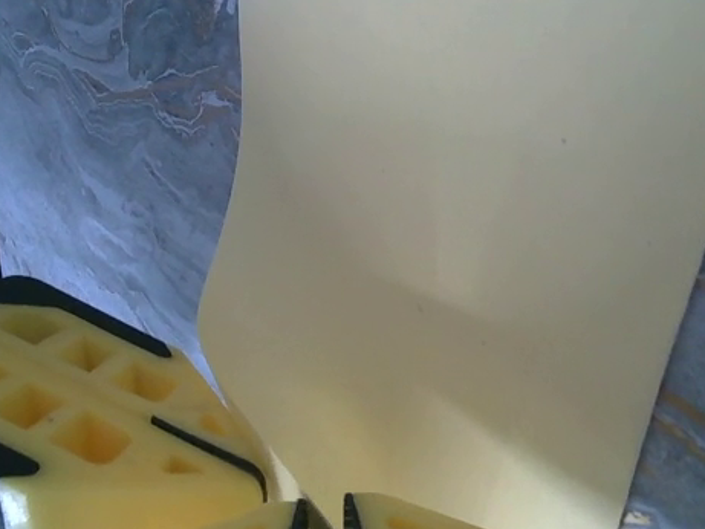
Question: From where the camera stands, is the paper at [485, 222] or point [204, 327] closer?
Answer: the paper at [485, 222]

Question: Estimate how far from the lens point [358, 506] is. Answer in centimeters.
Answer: about 8.2 centimeters

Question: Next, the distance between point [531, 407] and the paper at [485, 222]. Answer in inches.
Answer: about 1.3 inches

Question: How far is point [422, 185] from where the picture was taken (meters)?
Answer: about 0.106 meters

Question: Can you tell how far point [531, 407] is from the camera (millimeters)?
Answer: about 102 millimeters

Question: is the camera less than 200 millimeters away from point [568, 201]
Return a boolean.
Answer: true

